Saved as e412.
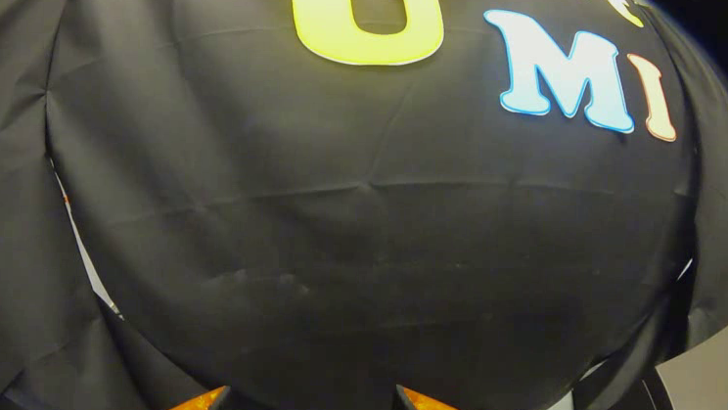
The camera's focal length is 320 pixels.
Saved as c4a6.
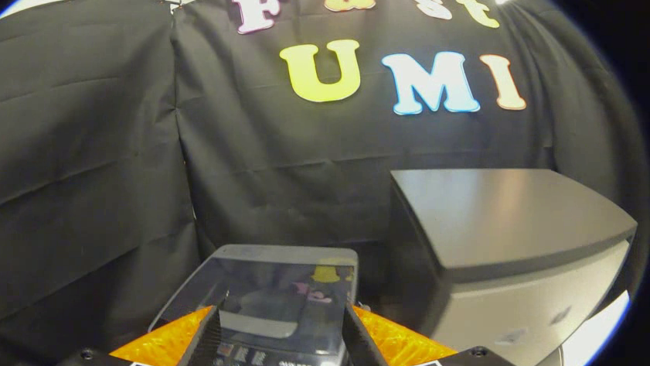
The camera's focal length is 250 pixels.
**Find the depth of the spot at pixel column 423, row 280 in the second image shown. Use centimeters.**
23.2 cm

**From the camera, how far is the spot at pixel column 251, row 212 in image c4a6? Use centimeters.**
102.1 cm

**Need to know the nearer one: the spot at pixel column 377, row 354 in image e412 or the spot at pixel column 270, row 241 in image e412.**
the spot at pixel column 270, row 241 in image e412

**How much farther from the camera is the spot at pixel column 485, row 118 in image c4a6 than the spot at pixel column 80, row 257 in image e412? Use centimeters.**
42.9 cm

